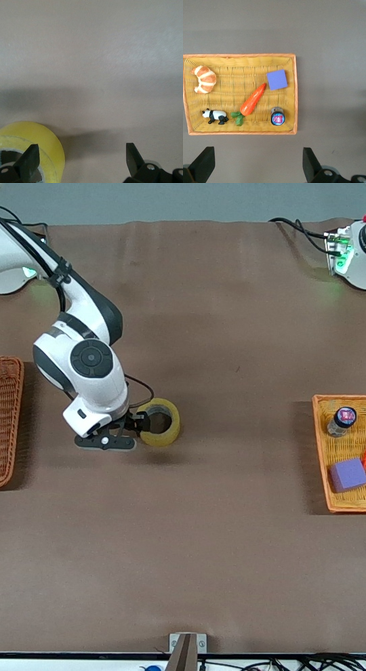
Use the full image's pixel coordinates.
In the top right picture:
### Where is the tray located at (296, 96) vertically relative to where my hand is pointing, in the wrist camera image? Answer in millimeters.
Up by 35mm

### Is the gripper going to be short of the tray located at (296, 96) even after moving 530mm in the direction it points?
No

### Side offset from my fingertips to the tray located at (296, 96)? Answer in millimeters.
Right by 107mm

